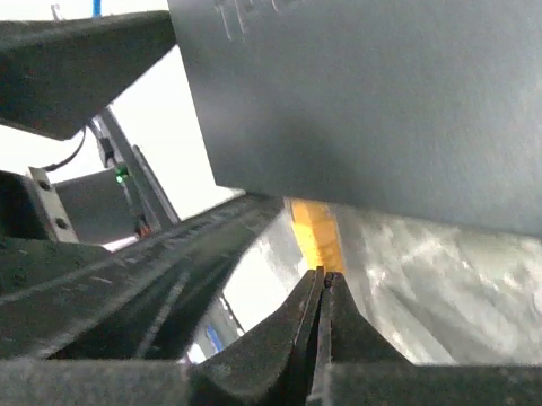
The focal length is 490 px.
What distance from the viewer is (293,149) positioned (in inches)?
4.78

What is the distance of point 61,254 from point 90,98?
2.59 inches

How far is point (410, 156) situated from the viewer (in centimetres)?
8.2

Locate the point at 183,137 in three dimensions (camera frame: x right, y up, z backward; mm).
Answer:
(-50, 39, -300)

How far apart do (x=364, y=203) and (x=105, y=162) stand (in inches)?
17.61

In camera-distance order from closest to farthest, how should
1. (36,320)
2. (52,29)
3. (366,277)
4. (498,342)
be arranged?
(498,342), (36,320), (366,277), (52,29)

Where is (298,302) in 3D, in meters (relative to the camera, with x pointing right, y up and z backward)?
(0.007, -0.023, -0.113)

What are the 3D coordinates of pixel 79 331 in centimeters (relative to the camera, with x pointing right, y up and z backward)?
(-4.9, -3.3, -13.4)

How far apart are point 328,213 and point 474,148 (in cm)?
8.4

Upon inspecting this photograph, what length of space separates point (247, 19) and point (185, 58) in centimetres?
5.3

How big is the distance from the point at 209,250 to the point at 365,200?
0.243 feet

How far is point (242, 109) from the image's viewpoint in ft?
0.46

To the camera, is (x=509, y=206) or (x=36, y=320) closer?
(x=509, y=206)

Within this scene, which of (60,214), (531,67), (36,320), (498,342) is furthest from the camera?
(60,214)

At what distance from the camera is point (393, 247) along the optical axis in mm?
139

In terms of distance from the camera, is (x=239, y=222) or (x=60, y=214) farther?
(x=60, y=214)

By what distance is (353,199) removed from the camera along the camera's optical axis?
0.10 metres

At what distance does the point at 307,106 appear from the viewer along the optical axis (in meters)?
0.11

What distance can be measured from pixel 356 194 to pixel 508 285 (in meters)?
0.04

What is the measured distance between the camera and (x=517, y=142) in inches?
2.42

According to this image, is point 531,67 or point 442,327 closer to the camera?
point 531,67

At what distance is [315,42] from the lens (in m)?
0.10

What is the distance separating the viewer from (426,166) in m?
0.08
